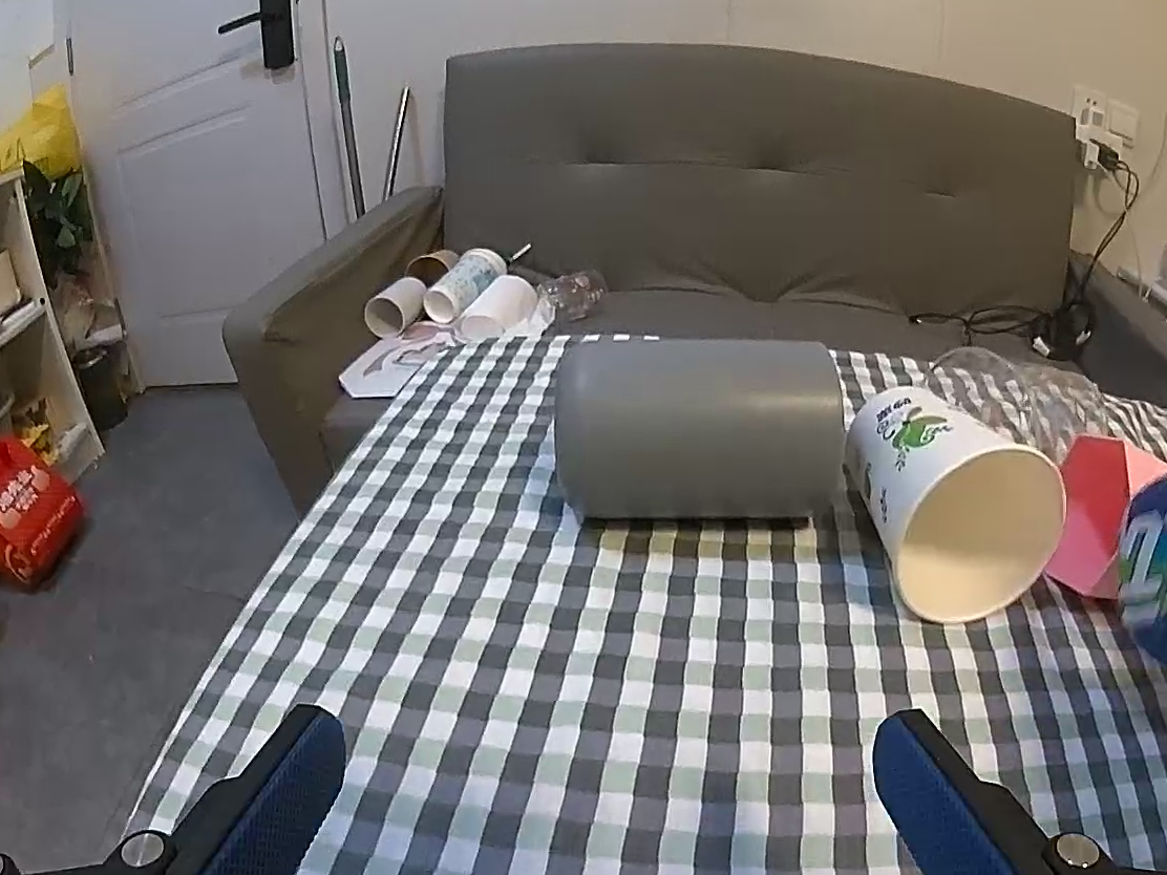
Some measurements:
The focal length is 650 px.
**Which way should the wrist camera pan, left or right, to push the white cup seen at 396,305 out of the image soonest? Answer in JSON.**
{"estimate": "right"}

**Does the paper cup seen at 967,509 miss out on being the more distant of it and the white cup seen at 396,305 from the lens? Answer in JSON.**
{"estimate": "yes"}

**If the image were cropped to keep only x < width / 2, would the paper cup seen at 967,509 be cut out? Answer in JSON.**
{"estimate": "yes"}

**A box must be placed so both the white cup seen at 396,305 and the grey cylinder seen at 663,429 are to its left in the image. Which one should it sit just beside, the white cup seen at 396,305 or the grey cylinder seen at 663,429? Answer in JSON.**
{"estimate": "the grey cylinder"}

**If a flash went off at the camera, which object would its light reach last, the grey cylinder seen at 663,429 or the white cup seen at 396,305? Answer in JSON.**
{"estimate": "the white cup"}

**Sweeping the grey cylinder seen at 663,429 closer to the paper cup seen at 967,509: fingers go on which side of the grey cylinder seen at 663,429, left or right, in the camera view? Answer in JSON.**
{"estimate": "left"}

